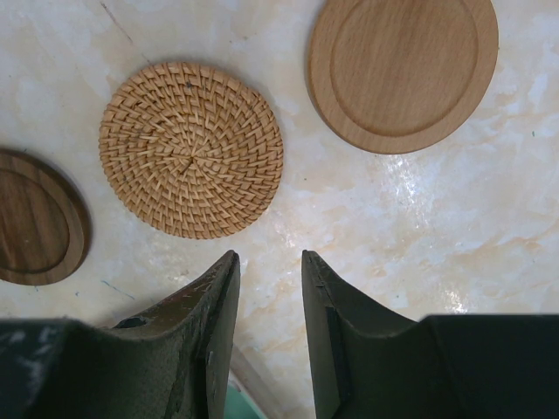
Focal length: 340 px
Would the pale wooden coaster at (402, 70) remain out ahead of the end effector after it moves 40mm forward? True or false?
true
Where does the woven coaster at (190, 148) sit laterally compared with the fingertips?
left: 44mm
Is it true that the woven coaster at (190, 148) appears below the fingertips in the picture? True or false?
false
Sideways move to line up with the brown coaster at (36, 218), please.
left: 141mm
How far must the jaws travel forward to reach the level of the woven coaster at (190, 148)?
64mm
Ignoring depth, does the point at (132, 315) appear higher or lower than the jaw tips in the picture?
lower
